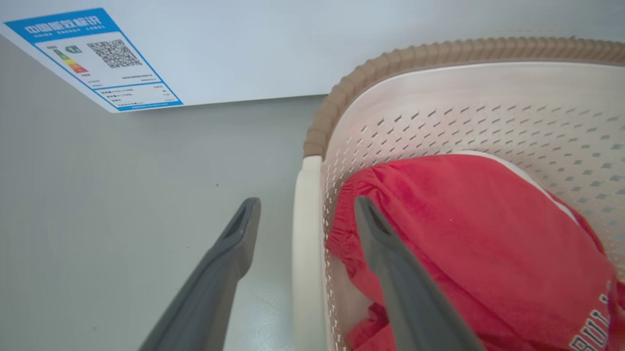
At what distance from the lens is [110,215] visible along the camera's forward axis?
9.00 inches

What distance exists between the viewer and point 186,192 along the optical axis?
0.770ft

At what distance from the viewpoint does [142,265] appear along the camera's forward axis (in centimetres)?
21.3

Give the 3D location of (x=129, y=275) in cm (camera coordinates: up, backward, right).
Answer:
(-9.8, -21.0, -16.3)

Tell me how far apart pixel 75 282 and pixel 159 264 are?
0.082 metres

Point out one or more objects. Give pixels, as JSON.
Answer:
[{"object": "blue energy label", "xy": [93, 58]}, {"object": "white loop handle", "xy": [306, 253]}]

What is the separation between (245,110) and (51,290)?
0.824 feet

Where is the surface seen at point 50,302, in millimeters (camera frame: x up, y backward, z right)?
(-124, -204, -238)

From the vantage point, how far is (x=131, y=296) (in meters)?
0.205

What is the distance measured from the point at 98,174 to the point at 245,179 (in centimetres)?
15.3

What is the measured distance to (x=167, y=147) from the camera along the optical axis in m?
0.246

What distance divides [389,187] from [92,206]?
28.3cm

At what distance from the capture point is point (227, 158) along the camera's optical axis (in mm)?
243

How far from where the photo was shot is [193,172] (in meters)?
0.241

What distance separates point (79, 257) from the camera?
21.6 centimetres
